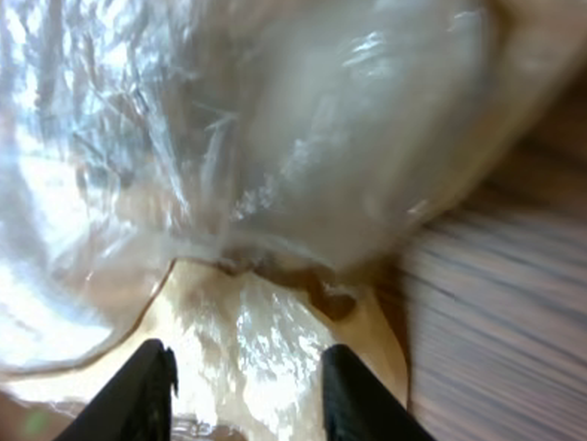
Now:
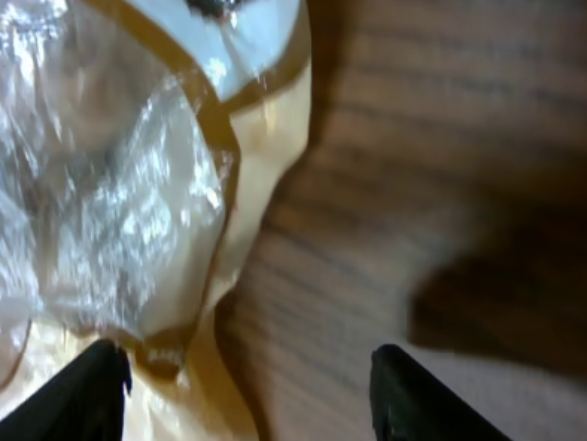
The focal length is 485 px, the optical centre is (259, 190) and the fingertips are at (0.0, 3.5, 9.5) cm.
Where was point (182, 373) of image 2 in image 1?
[358, 309]
